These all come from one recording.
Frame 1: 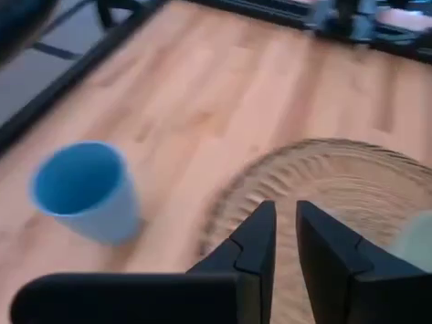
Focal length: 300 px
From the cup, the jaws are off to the right as seen in the photo.
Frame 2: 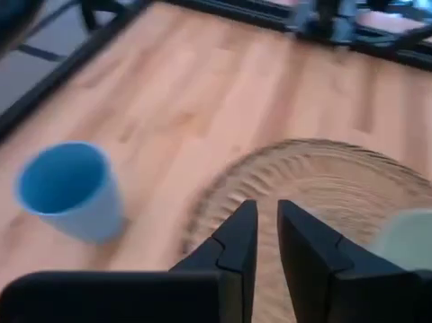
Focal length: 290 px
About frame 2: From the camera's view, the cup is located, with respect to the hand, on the left.
